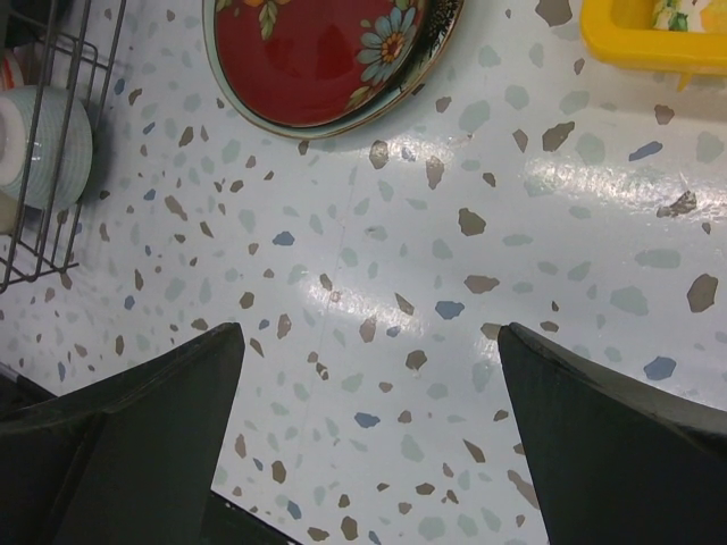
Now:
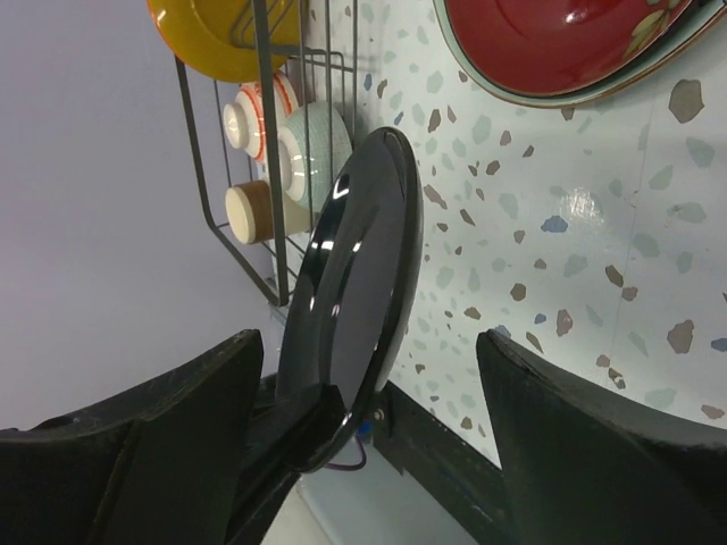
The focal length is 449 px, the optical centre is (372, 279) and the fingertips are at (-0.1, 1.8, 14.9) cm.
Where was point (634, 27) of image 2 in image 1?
[352, 93]
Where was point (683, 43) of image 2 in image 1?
[380, 110]
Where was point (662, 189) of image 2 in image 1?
[362, 214]
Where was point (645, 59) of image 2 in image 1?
[358, 114]
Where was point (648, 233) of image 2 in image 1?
[351, 247]
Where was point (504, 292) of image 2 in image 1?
[234, 301]
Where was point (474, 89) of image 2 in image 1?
[229, 115]
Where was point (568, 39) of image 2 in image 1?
[309, 88]
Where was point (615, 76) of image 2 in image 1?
[338, 122]
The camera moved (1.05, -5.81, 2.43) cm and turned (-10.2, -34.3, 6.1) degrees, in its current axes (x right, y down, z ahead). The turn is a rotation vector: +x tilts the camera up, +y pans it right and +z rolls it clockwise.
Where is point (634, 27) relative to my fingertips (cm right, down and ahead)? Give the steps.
In image 1: (352, 93)
Lens distortion: small
Without the rotation = (352, 93) rotated by (10.2, 34.3, -6.1) degrees = (631, -67)
Disparity in y = -67 - 27 = -94 px
Pixels from centre = -67 - 279 = -346 px
Depth = (focal length * move down - pixels from centre * move ahead) / disparity = (449 * (-5.81) - (-346) * 2.43) / (-94) = (-2608.69 - (-840.78)) / (-94) = -1767.91 / (-94) = 18.8 cm
Right of the camera ≈ 11.2 cm
Down from the camera ≈ -10.7 cm
Offset = (right, down, depth) - fingertips = (11.2, -10.7, 18.8) - (-0.1, 1.8, 14.9) = (11.3, -12.5, 3.9) cm
Between the fingers? no
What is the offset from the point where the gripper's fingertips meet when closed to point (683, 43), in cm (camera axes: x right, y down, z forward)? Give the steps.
In image 1: (380, 110)
Lens distortion: small
Without the rotation = (380, 110) rotated by (10.2, 34.3, -6.1) degrees = (676, -60)
Disparity in y = -60 - 43 = -103 px
Pixels from centre = -60 - 279 = -339 px
Depth = (focal length * move down - pixels from centre * move ahead) / disparity = (449 * (-5.81) - (-339) * 2.43) / (-103) = (-2608.69 - (-823.77)) / (-103) = -1784.92 / (-103) = 17.3 cm
Right of the camera ≈ 12.2 cm
Down from the camera ≈ -9.2 cm
Offset = (right, down, depth) - fingertips = (12.2, -9.2, 17.3) - (-0.1, 1.8, 14.9) = (12.3, -11.0, 2.4) cm
Between the fingers? no
